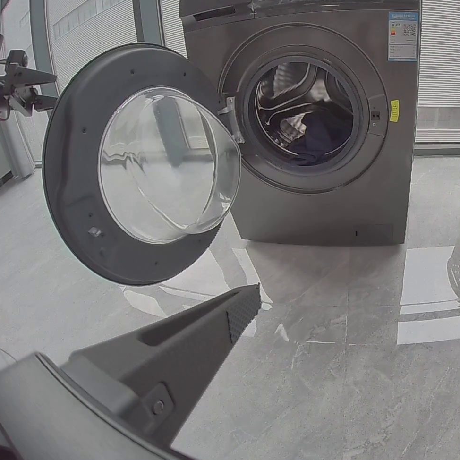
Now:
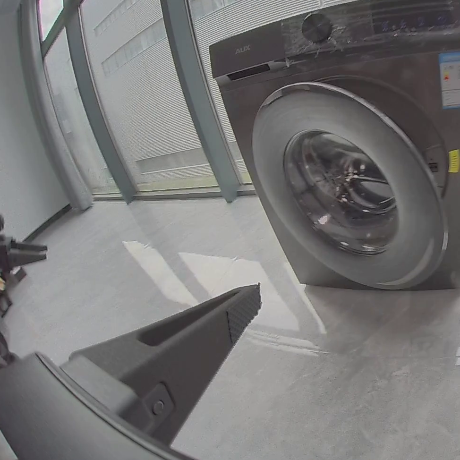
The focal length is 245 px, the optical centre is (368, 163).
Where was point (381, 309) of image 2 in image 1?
[321, 263]
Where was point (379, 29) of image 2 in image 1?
out of view
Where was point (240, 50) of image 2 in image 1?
out of view
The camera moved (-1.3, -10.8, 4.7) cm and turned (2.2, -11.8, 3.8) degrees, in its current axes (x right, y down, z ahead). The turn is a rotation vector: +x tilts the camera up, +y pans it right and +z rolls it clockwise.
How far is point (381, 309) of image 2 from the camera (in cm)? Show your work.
In image 1: (321, 263)
Lens distortion: too large to triangulate
Estimated depth ≈ 71.4 cm
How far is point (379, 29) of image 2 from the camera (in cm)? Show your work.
In image 1: out of view, so can't triangulate
Estimated depth ≈ 42.2 cm
